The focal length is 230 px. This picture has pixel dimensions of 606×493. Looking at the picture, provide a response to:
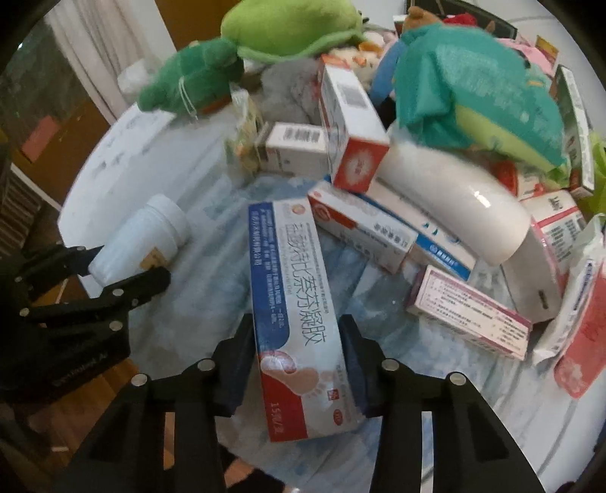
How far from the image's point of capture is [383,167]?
0.125m

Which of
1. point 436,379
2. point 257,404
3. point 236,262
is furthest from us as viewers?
point 236,262

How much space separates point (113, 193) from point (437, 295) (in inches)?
15.06

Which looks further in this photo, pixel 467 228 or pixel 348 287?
pixel 348 287

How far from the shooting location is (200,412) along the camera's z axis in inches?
2.12

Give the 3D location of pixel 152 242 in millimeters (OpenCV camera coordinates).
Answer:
(-106, -12, 146)

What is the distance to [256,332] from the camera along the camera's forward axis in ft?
0.341

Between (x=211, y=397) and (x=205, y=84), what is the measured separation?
0.966ft

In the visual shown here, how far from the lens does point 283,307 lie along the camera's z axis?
0.110m

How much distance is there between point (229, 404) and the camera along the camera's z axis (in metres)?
0.062

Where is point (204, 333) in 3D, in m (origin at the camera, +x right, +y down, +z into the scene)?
(-0.070, 0.055, 0.157)

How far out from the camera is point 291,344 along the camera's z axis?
0.333 feet

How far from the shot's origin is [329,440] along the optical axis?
0.389 feet

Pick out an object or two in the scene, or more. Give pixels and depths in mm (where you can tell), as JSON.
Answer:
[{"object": "red-and-white box", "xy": [360, 227]}, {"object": "blue-and-white box", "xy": [295, 303], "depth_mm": 111}]

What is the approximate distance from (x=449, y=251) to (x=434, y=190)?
0.038 meters

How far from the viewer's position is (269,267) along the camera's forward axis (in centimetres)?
12.0

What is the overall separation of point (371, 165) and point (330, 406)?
0.123 meters

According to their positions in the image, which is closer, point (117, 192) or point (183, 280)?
point (183, 280)
